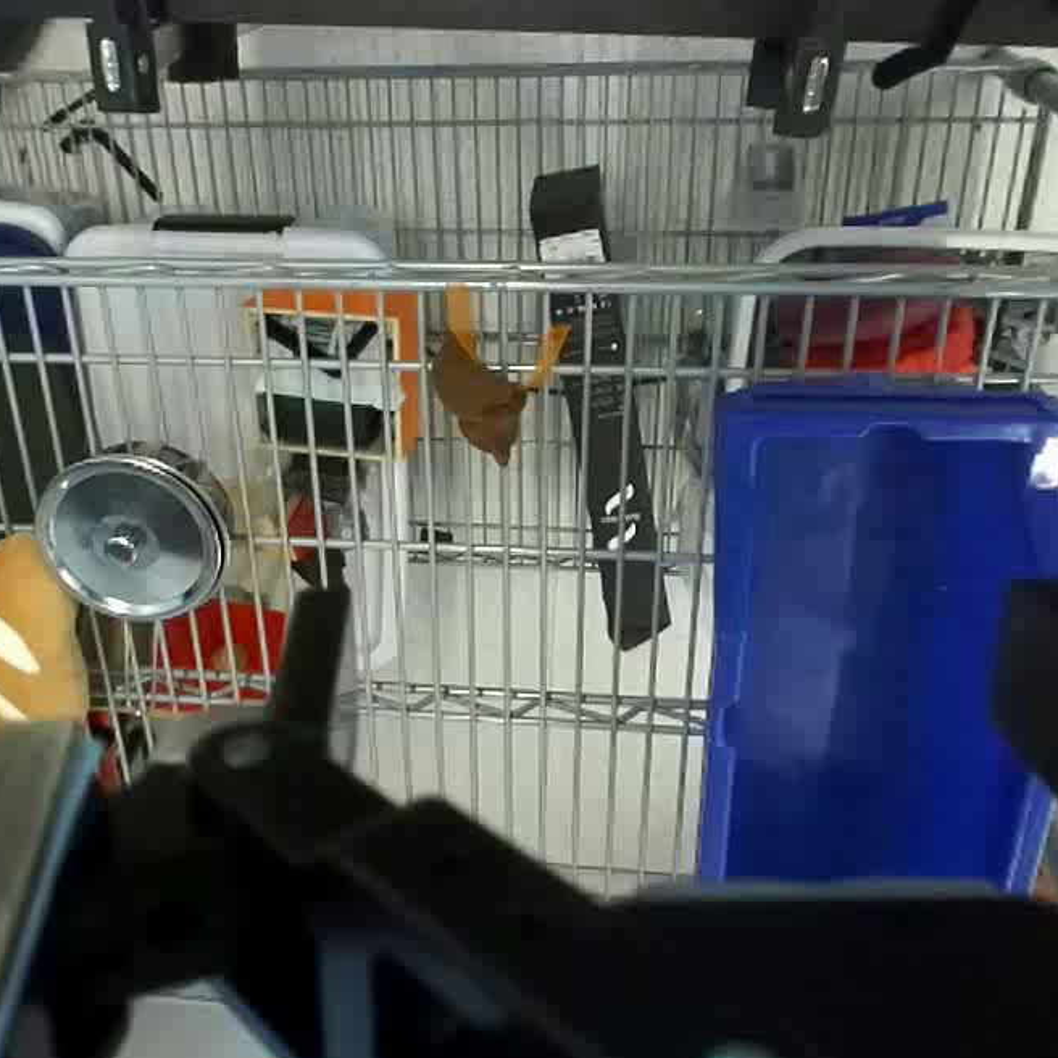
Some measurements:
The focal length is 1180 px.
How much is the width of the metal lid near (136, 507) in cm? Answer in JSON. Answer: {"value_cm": 9.9}
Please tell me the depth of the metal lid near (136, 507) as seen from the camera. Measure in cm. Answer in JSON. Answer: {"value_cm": 59.7}
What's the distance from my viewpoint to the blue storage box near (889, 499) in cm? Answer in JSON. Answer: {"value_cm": 54.0}
